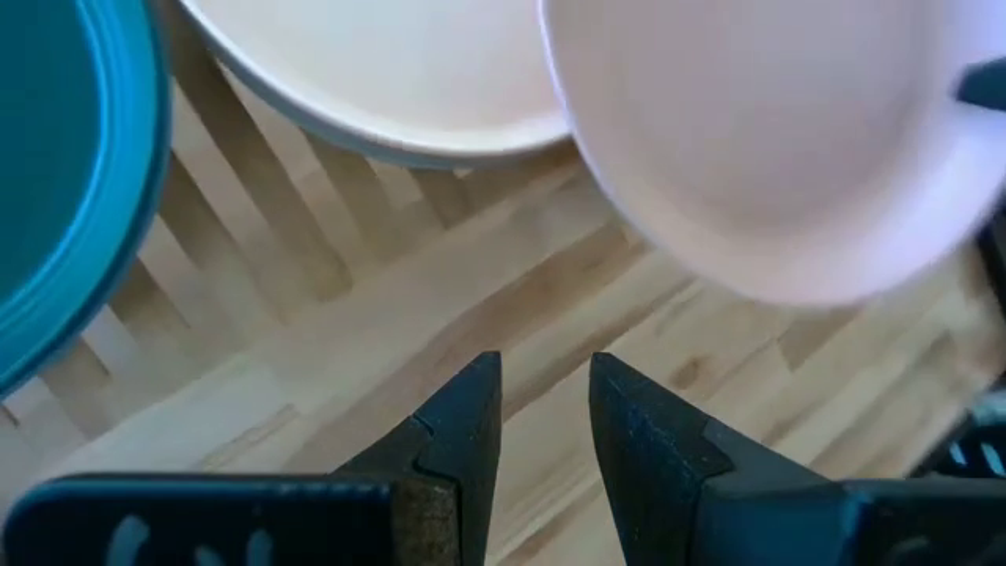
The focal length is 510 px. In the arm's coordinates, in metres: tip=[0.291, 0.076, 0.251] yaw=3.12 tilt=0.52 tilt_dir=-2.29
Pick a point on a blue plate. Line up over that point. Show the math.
Blue plate: pixel (85, 109)
Spot straight below the gripper: (393, 330)
Gap right in the picture ≈ -0.109 m
Gap up in the picture ≈ 0.070 m
Picture right, in the arm's axes = (cos(yaw), sin(yaw)) = (cos(3.12), sin(3.12)) = (-1.000, 0.022)
Picture up, in the arm's axes = (-sin(yaw), cos(yaw)) = (-0.022, -1.000)
Move = gap right · picture right + gap up · picture up = -0.109 · (-1.000, 0.022) + 0.070 · (-0.022, -1.000) = (0.107, -0.072) m
Target = tip + move = (0.291, 0.076) + (0.107, -0.072) = (0.398, 0.004) m
Distance to move = √(0.107² + (-0.072)²) = 0.129 m
Already lined up (within 0.02 m)? 0.129 ≥ 0.02, so no
